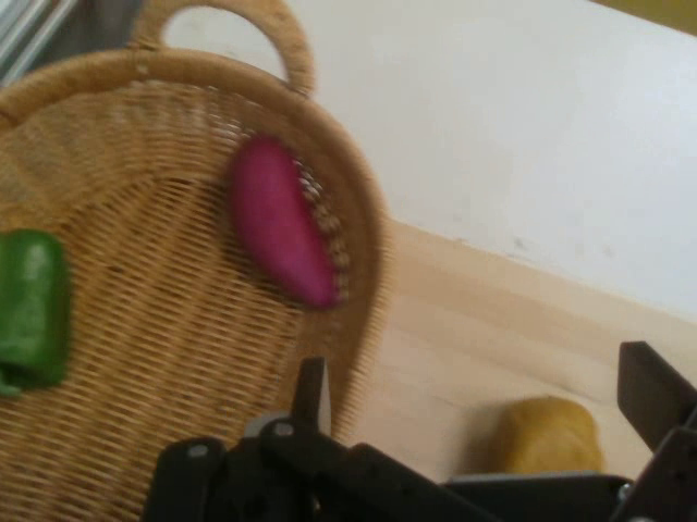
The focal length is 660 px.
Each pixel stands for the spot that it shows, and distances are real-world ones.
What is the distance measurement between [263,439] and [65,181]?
1.107 ft

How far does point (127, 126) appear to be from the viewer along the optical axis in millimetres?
413

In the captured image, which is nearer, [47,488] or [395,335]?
[47,488]

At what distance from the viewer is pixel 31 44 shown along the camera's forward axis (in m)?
0.60

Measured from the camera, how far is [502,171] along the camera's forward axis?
1.532ft

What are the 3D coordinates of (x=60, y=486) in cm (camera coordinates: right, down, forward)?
(-15.2, 12.0, 35.0)

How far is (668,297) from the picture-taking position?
431mm

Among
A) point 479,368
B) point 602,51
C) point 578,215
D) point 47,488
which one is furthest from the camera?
point 602,51

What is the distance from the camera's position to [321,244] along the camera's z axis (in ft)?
1.28

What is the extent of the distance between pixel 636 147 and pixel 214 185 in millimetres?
303

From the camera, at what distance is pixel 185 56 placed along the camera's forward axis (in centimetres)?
38.1

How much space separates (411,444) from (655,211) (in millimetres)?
240

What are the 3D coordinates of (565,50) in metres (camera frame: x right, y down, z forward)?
(0.168, -0.163, 0.515)

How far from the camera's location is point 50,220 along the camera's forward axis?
0.41m

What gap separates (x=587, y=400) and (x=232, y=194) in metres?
0.24

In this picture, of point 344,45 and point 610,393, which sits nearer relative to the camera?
point 610,393

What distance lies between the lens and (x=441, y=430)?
1.248ft

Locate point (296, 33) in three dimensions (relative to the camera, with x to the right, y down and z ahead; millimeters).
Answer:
(-28, -122, 355)

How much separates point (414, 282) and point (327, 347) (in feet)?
0.25

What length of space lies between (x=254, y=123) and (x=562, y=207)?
21.7 cm

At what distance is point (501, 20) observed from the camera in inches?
20.57

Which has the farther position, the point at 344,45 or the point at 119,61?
the point at 344,45

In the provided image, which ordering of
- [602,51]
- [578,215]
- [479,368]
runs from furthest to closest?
[602,51] → [578,215] → [479,368]
